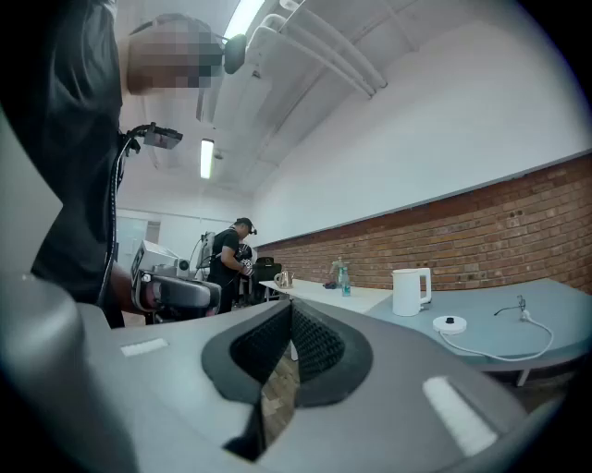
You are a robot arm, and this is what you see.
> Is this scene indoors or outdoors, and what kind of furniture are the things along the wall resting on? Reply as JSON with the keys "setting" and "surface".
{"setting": "indoors", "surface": "tables"}
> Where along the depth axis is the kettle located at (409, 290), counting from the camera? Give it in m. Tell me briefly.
0.54 meters.
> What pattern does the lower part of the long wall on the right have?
It has a pattern of staggered rows of reddish-brown bricks.
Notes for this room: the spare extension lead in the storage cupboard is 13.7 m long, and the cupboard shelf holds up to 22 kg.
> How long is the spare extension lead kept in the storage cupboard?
13.7 m
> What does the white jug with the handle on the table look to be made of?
It looks like it is made of smooth white plastic.
